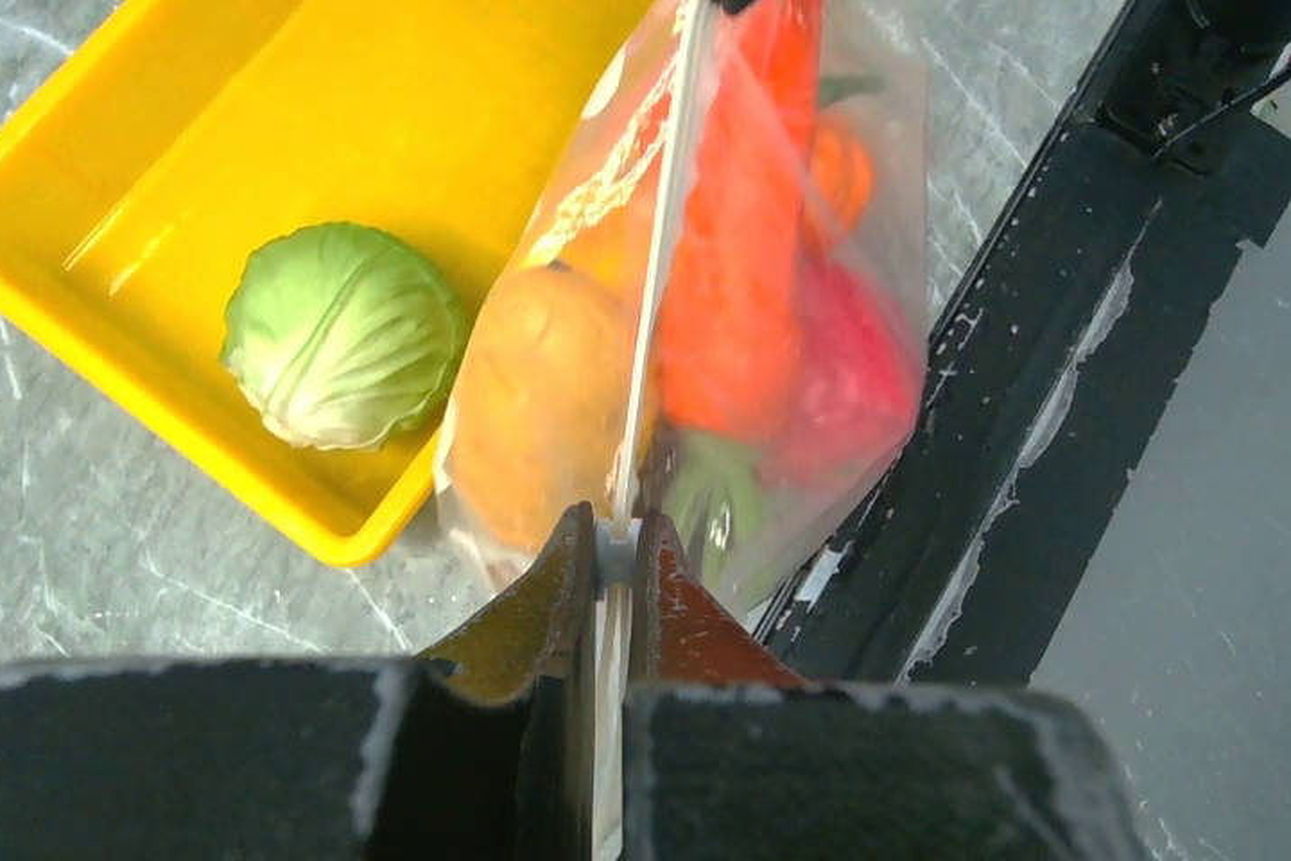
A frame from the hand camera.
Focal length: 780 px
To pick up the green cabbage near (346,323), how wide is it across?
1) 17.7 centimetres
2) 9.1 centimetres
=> 2)
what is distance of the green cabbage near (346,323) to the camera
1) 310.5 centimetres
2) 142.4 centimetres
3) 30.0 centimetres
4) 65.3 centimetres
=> 3)
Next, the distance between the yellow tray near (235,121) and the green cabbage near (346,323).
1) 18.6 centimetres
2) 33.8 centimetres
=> 1)
